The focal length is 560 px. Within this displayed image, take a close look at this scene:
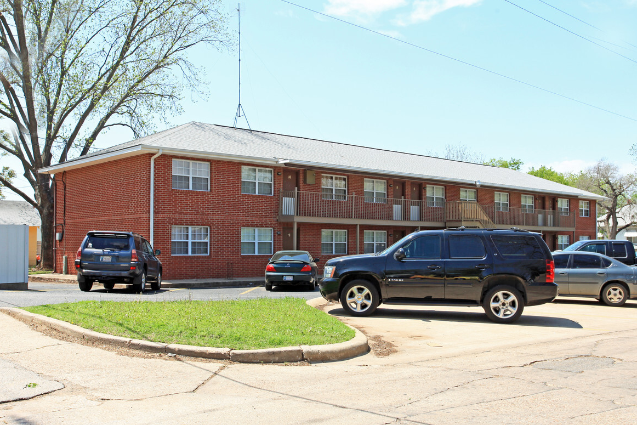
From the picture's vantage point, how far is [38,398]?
5734 millimetres

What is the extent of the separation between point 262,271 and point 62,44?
19067mm

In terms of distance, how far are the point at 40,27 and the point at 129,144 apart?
11.3 meters

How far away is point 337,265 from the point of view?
1201cm

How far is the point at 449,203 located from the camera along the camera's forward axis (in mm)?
33140

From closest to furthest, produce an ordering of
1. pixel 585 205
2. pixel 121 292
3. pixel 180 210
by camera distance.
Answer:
pixel 121 292, pixel 180 210, pixel 585 205

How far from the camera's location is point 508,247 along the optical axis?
11574 millimetres

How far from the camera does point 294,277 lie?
748 inches

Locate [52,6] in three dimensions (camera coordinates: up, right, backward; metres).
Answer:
(11.92, -15.39, -32.28)

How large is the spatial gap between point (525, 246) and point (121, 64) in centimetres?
2997

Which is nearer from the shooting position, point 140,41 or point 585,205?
point 140,41

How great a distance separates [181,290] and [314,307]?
780 centimetres

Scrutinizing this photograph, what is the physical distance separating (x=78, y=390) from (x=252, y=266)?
19026mm

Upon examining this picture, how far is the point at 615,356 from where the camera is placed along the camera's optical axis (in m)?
8.17

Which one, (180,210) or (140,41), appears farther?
(140,41)

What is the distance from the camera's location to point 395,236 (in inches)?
1258

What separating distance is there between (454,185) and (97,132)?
2284cm

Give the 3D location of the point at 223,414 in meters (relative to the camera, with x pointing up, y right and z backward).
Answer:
(-1.91, -0.90, -5.28)

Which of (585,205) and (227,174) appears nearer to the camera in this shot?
(227,174)

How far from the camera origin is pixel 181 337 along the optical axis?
815cm

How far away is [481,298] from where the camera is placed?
37.4 feet

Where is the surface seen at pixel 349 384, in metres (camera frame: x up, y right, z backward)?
(-2.02, 0.37, -6.55)

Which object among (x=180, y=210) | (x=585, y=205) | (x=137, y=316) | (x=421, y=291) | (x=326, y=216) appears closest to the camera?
(x=137, y=316)
